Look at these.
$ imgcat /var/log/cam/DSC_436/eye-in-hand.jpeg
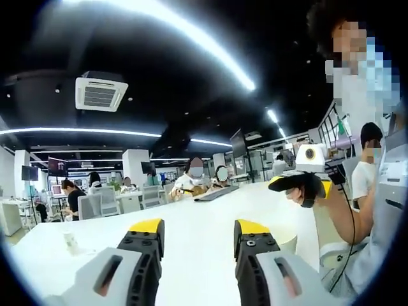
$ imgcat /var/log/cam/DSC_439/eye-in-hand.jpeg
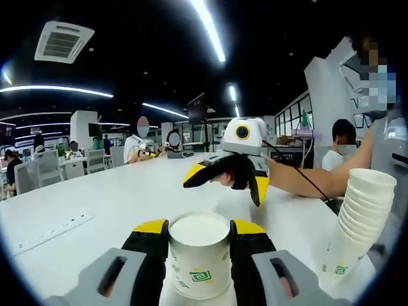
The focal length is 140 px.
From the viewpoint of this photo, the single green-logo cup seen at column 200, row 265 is 0.08 m away.
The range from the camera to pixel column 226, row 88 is 4.10 m.
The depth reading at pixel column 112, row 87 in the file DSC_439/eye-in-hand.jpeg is 2.97 m.
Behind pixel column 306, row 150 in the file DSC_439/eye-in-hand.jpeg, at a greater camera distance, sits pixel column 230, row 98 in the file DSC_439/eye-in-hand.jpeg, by 2.61 m.
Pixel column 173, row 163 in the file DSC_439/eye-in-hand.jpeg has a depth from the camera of 0.97 m.
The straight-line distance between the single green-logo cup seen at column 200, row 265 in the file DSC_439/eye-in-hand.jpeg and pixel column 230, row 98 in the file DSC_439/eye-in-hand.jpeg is 5.65 m.
